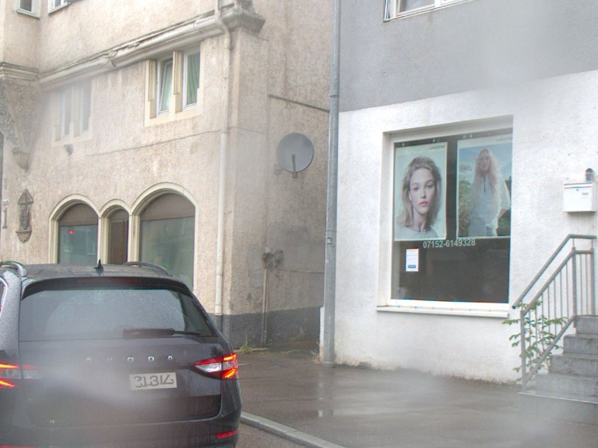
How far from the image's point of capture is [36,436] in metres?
4.88

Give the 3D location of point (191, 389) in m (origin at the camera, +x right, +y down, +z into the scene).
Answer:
(-0.63, 0.93, 5.25)

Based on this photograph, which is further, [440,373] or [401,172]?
[401,172]

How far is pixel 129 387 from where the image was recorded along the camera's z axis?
16.5 feet

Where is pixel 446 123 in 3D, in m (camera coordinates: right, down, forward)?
(1.99, -1.28, 12.31)

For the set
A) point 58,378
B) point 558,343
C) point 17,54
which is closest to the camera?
point 58,378

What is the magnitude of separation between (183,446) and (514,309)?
7.00 meters

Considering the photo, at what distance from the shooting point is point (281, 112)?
54.0 feet

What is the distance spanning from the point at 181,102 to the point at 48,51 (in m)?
5.19

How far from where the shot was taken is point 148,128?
1778cm

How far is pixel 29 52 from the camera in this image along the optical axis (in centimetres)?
2058

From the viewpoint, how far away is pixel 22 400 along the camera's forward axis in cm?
493

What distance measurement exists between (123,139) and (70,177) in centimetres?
236

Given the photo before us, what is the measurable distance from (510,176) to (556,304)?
175cm

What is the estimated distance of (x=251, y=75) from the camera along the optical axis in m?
15.9

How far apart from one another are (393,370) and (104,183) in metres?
8.80

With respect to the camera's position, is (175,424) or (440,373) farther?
(440,373)

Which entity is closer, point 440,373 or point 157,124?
point 440,373

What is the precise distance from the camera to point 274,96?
642 inches

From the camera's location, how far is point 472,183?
1213cm

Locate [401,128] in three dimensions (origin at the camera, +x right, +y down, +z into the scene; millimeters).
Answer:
(1435, -1290, 12857)

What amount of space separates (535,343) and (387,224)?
2852 mm

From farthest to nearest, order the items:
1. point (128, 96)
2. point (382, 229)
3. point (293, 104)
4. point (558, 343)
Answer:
1. point (128, 96)
2. point (293, 104)
3. point (382, 229)
4. point (558, 343)
